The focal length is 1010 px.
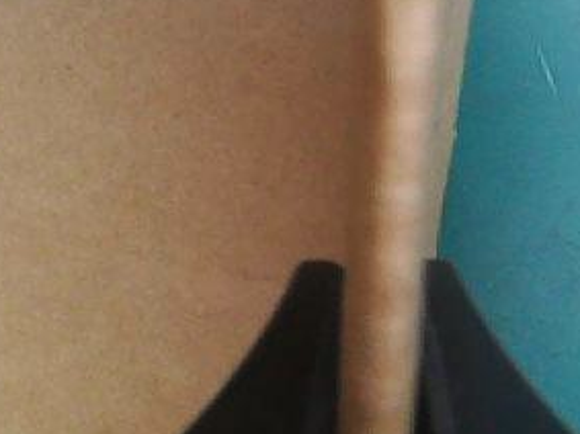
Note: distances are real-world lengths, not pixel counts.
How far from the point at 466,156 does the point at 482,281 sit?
2.9 cm

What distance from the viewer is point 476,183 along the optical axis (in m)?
0.23

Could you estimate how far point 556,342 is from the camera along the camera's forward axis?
0.23m

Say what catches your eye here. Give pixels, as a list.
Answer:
- tray floor [19, 97]

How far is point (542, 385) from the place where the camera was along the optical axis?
0.780 ft

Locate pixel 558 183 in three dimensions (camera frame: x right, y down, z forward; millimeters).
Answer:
(60, -7, 224)

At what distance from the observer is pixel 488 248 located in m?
0.23

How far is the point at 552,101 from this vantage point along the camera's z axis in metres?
0.22

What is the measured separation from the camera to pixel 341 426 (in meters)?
0.09

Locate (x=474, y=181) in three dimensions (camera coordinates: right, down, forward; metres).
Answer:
(0.042, -0.008, 0.229)

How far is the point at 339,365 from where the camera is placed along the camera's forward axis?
9.7 cm

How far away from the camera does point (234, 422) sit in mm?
87

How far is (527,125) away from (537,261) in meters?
0.03
